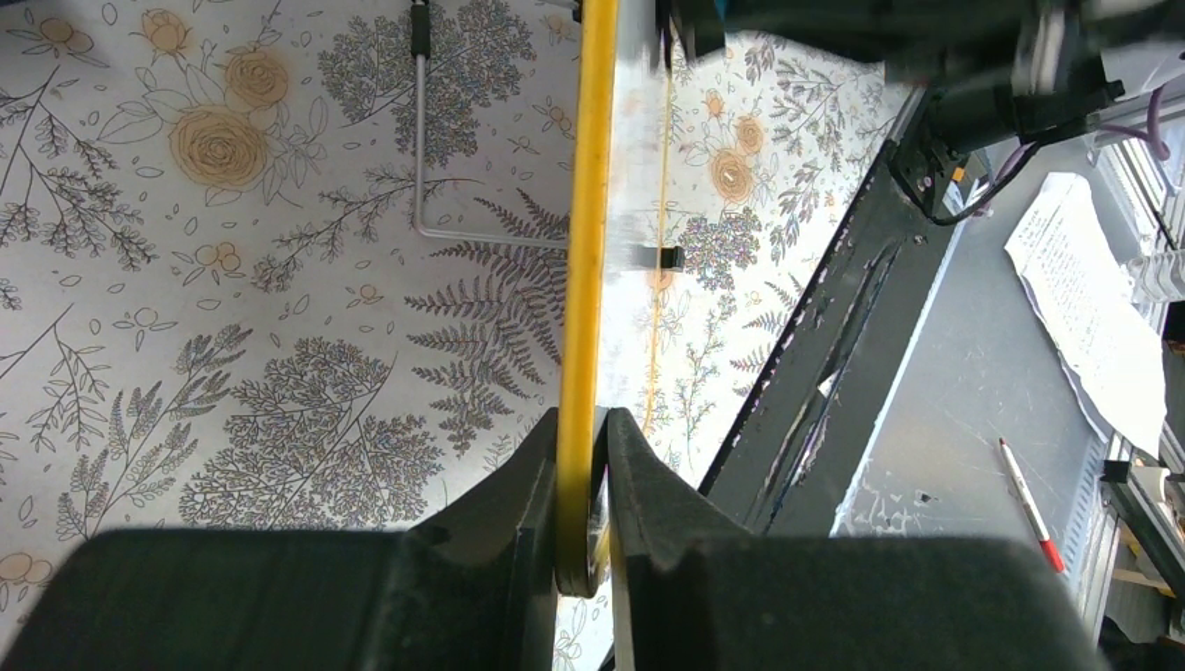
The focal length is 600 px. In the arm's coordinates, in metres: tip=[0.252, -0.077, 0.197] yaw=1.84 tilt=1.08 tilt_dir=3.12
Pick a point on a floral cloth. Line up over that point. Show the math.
Floral cloth: at (281, 362)
Spot straight below the gripper: (413, 421)
Offset right in the picture: about -0.064 m
Offset up in the picture: about 0.027 m
Picture right, in the arm's axes = (cos(yaw), sin(yaw)) = (cos(1.84), sin(1.84)) = (-0.266, 0.964)
Picture up, in the arm's axes = (-sin(yaw), cos(yaw)) = (-0.964, -0.266)
Move = offset right * picture right + offset up * picture up = -0.064 * (-0.266, 0.964) + 0.027 * (-0.964, -0.266) = (-0.009, -0.069) m
New position = tip + move = (0.252, -0.077) + (-0.009, -0.069) = (0.243, -0.146) m
Length of the move = sqrt((-0.009)^2 + (-0.069)^2) = 0.070 m
Lined up to begin with (within 0.02 m)? 0.070 >= 0.02, so no
